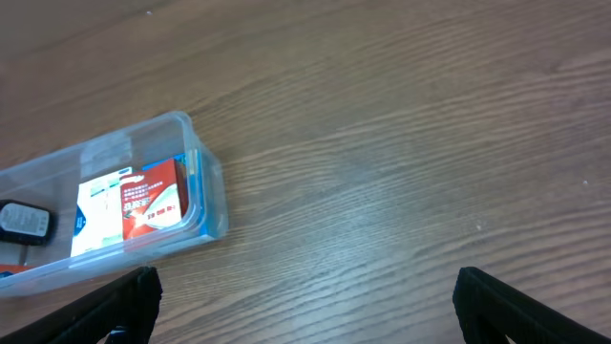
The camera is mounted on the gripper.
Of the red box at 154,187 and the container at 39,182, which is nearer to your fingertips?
the red box
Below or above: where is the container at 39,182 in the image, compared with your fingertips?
above
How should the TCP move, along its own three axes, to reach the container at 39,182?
33.1 cm left, 10.2 cm down and 26.8 cm forward
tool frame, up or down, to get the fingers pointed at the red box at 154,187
down
